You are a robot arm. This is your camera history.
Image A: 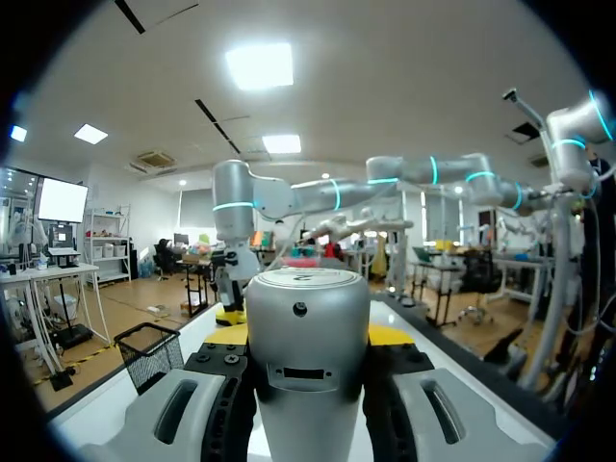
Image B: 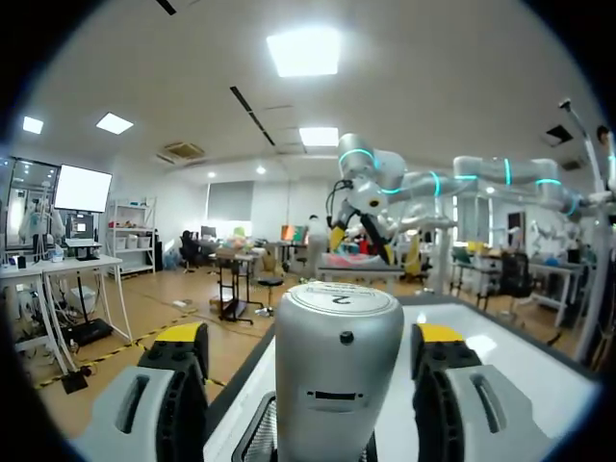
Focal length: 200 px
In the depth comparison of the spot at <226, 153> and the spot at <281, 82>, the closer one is the spot at <281, 82>.
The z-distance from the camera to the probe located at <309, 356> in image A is 0.07 m.
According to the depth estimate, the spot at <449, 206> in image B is 4.14 m from the camera.
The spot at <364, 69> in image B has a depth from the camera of 1.47 m.
